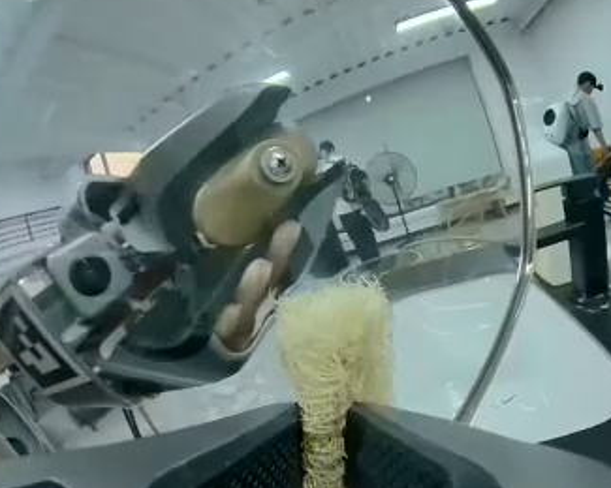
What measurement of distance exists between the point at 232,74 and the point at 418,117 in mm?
2716

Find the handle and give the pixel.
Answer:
[254,192]

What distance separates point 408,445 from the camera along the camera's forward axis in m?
0.062

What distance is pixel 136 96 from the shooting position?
9.498 feet

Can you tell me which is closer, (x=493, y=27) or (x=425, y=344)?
(x=425, y=344)

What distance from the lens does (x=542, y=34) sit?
105.02 inches

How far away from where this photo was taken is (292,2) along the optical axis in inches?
90.39

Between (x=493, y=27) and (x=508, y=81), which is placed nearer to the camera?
(x=508, y=81)

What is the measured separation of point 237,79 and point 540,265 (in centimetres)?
378.8

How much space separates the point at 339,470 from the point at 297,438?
22 millimetres

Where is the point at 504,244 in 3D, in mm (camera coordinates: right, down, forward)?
(526, -4, 650)

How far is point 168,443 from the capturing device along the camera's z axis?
6.3cm

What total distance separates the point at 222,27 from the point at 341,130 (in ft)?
7.980

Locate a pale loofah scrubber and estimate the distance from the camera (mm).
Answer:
(335,395), 91 mm

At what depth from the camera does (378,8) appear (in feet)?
7.979

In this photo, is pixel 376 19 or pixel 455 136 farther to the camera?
pixel 455 136

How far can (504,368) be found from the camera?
284mm

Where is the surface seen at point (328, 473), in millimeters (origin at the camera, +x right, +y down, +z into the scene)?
(7, 86, 87)

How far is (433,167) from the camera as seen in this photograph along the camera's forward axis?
4.119 m
